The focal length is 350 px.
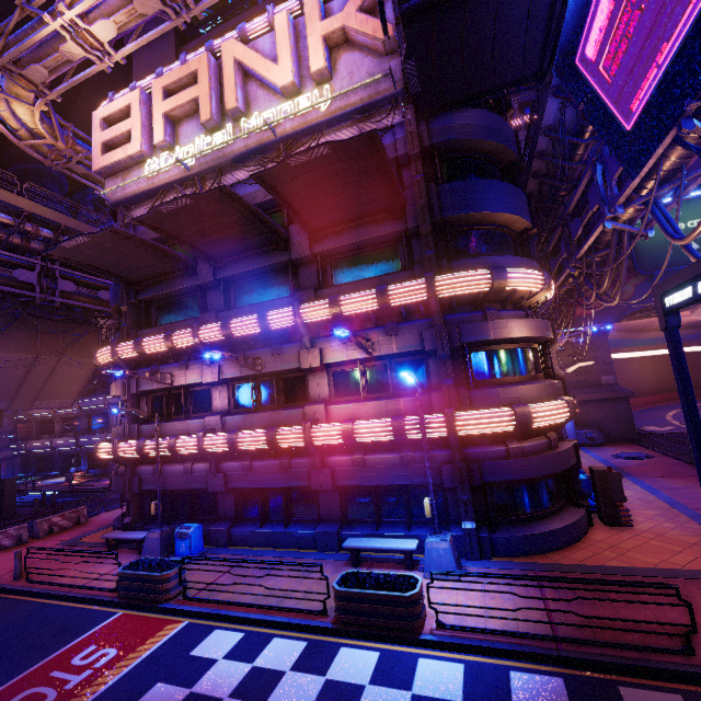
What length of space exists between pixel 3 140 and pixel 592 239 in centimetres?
8196

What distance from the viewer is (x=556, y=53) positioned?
1023 cm

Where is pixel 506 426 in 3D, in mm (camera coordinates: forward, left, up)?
(11156, -4968, -2423)

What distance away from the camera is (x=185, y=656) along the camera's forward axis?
27.8 feet

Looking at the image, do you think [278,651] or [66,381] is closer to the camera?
[278,651]

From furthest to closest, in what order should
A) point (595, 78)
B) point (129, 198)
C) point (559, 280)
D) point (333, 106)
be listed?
point (559, 280) > point (129, 198) > point (333, 106) > point (595, 78)

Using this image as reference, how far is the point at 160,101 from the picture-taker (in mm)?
16250

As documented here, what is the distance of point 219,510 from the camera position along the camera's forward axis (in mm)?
15516

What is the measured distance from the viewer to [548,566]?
10.4 meters

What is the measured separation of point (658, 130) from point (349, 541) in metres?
14.2

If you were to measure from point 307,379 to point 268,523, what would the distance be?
6.22m

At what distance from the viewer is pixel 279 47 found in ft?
46.3

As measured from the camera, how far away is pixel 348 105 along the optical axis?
13570 millimetres

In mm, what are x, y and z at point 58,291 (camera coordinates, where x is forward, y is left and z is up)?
(23250, 19363, 3887)

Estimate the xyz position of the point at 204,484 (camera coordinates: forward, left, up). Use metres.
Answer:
(15.44, 6.44, -5.91)

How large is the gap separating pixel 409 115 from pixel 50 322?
91.6ft

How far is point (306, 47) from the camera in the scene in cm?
1448

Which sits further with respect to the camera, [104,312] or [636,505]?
[104,312]

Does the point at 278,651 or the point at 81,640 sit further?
the point at 81,640

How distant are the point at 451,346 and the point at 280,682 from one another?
9970 mm

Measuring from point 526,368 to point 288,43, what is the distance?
1584cm

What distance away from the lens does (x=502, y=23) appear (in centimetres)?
1006

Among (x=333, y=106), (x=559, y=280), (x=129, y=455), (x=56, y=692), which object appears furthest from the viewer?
(x=559, y=280)
